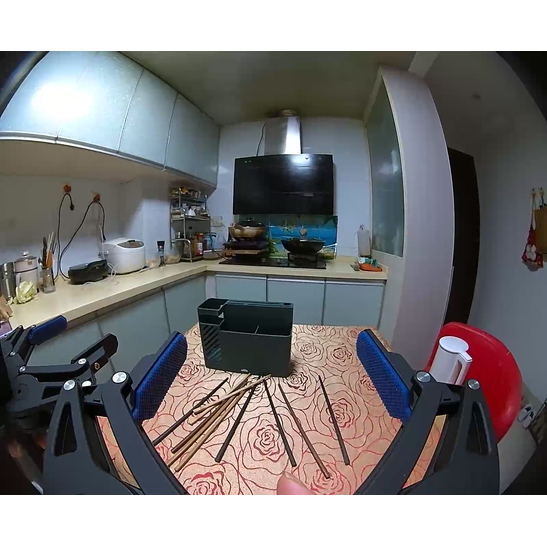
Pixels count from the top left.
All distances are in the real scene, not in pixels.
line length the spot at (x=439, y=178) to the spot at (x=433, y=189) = 0.083 m
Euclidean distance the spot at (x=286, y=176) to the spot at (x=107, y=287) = 1.485 m
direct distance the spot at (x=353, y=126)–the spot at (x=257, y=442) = 2.165 m
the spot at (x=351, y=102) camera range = 1.184 m
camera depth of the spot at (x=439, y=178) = 0.735 m
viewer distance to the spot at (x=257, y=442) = 0.263 m
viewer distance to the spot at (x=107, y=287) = 0.764 m
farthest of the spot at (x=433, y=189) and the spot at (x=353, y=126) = the spot at (x=353, y=126)
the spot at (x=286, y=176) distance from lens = 1.584 m
